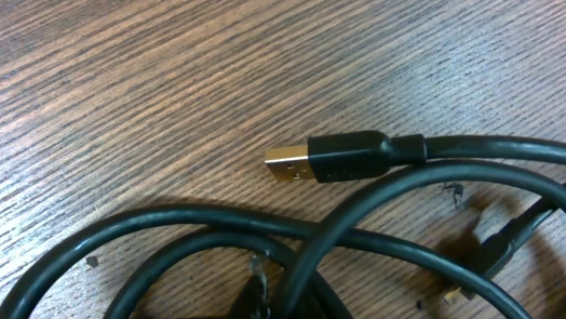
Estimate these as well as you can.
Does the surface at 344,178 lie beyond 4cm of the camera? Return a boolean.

True

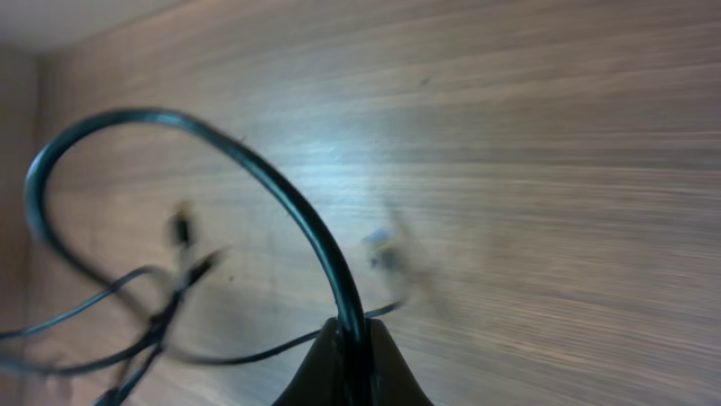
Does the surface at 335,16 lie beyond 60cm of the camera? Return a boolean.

False

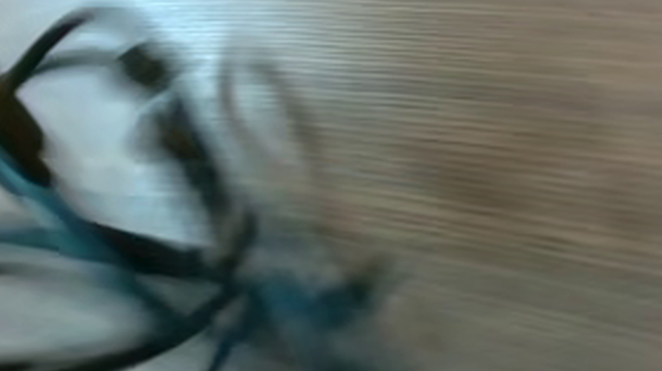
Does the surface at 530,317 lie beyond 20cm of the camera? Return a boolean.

True

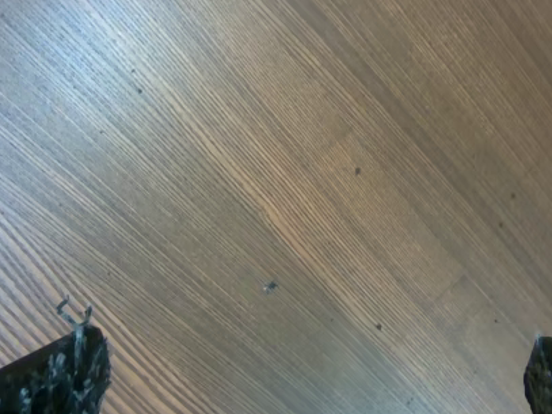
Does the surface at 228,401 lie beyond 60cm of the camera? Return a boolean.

False

